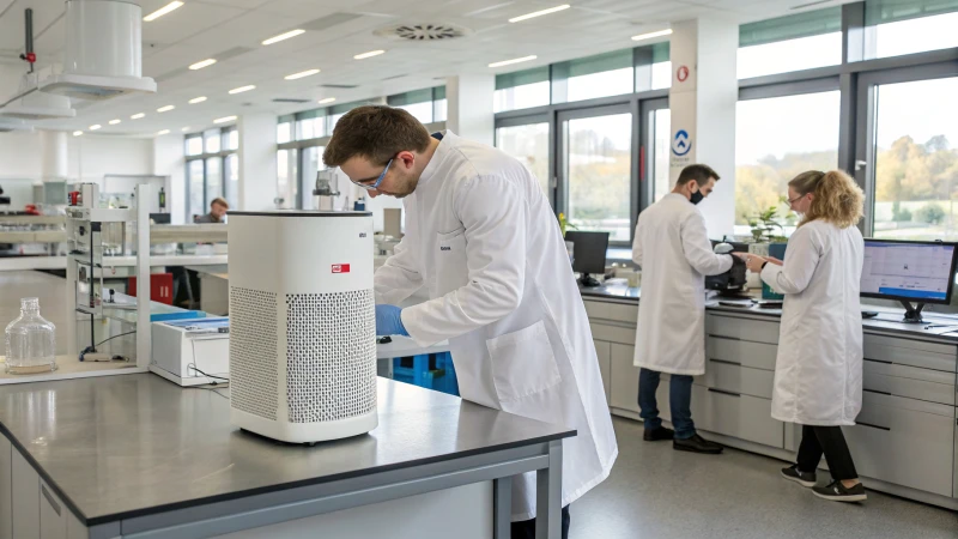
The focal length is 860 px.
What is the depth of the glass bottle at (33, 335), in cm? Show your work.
Opposite edges: (30, 297), (30, 374)
Real size ≈ 21.9 cm
Size in pixels = 374 - 297 = 77 px
Depth = focal length * real size / size in pixels = 860 * 21.9 / 77 = 244.6 cm
